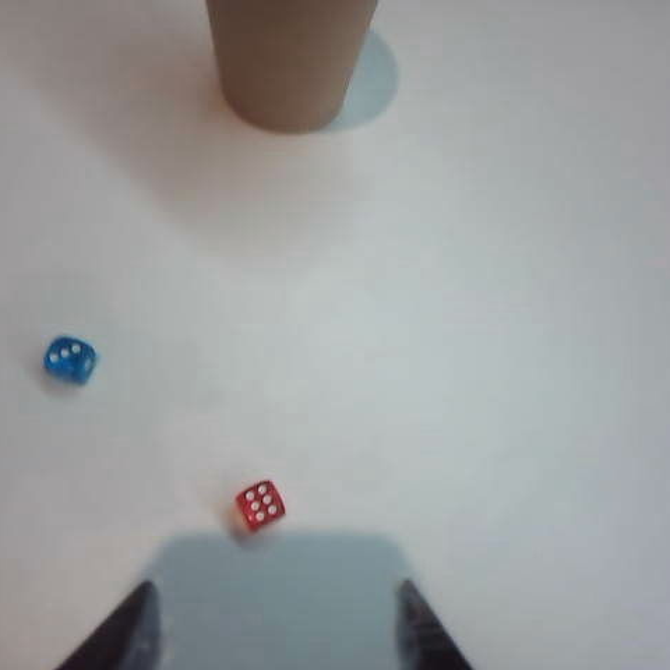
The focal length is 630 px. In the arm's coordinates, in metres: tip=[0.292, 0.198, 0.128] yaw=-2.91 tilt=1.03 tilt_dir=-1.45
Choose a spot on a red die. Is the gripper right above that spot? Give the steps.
Red die: pixel (257, 505)
Where the gripper would land: (248, 617)
Error right in the picture: about -0.001 m
Error up in the picture: about 0.029 m
Picture right, in the arm's axes = (cos(yaw), sin(yaw)) = (cos(-2.91), sin(-2.91)) = (-0.973, -0.230)
Picture up, in the arm's axes = (-sin(yaw), cos(yaw)) = (0.230, -0.973)
Move = error right * picture right + error up * picture up = -0.001 * (-0.973, -0.230) + 0.029 * (0.230, -0.973) = (0.008, -0.028) m
New position = tip + move = (0.292, 0.198) + (0.008, -0.028) = (0.300, 0.170) m
Distance to move = sqrt(0.008^2 + (-0.028)^2) = 0.029 m
Lined up (within 0.02 m)? 0.029 >= 0.02, so no
